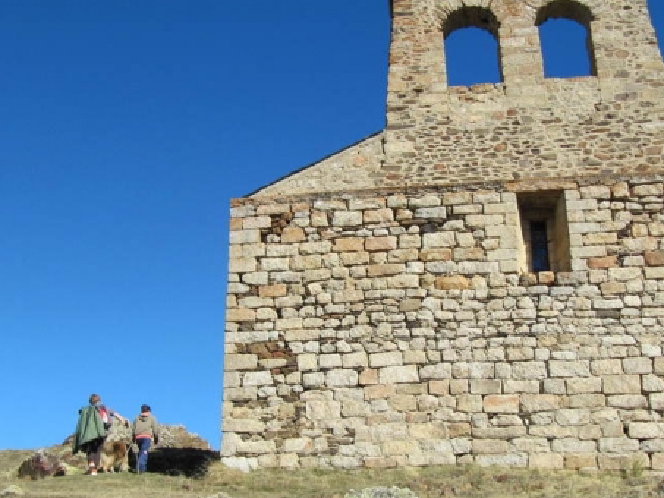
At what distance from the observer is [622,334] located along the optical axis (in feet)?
34.4

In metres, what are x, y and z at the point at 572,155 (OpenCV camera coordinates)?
(3.54, -1.37, 11.79)

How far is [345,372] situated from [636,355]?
12.6ft

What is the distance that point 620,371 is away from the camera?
1029cm

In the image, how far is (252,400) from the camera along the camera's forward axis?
11028mm

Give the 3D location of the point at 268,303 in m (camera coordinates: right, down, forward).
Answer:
(-0.89, 0.78, 11.50)

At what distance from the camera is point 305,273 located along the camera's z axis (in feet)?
38.0

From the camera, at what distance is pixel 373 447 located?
1046 cm

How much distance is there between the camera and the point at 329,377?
10.9 m

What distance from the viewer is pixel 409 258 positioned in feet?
37.4

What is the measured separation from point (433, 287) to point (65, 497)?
17.5ft

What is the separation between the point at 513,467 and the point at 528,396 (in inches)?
37.2

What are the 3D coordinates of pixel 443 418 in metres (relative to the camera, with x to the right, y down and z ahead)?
(1.45, 2.20, 10.42)

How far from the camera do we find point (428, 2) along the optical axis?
43.7 feet

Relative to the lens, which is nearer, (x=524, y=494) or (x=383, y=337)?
(x=524, y=494)

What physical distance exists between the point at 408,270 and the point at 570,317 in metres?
2.30

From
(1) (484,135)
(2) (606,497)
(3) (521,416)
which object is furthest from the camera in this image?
(1) (484,135)

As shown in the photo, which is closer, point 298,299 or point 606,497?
point 606,497

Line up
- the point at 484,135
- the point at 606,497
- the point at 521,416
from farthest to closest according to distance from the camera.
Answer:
the point at 484,135 > the point at 521,416 > the point at 606,497

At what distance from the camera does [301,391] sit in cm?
1093

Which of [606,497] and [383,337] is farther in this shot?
[383,337]

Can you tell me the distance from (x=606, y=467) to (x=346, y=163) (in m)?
5.69

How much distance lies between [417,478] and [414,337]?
1.95 metres
